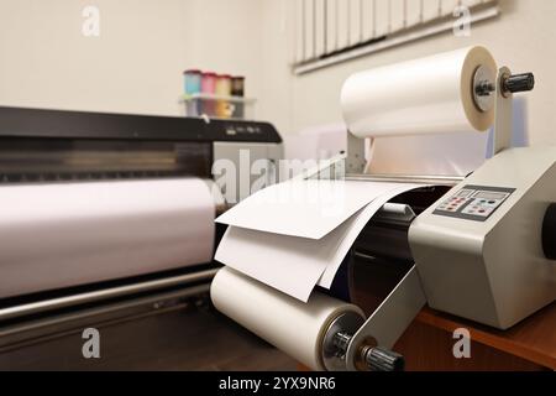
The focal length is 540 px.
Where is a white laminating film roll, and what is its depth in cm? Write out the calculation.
Position in the image: (418, 97)
Endpoints: (342, 110), (494, 74)
Span in pixels = √((494 − 342)² + (110 − 74)²) = 156 px
Actual span ≈ 25.6 cm
Depth = focal length × actual span ÷ span in pixels = 540 × 25.6 ÷ 156 = 88.6 cm
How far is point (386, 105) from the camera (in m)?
0.93
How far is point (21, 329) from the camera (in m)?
1.00
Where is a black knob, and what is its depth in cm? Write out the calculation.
Position in the image: (384, 360)
Endpoints: (365, 357), (404, 364)
Span in pixels = √((404 − 365)² + (364 − 357)²) = 40 px
Actual span ≈ 4.6 cm
Depth = focal length × actual span ÷ span in pixels = 540 × 4.6 ÷ 40 = 62.1 cm
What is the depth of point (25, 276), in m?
0.99
